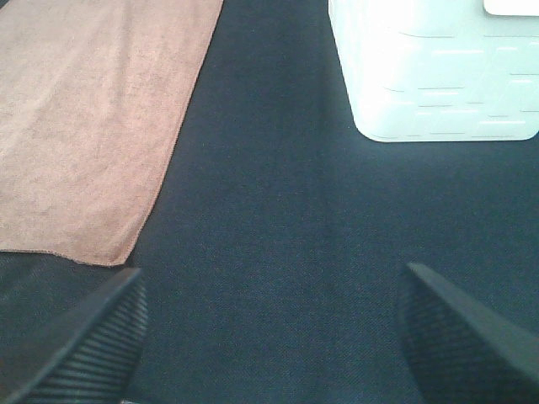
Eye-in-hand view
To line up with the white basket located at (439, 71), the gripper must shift right.
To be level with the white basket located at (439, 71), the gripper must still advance 29.3 cm.
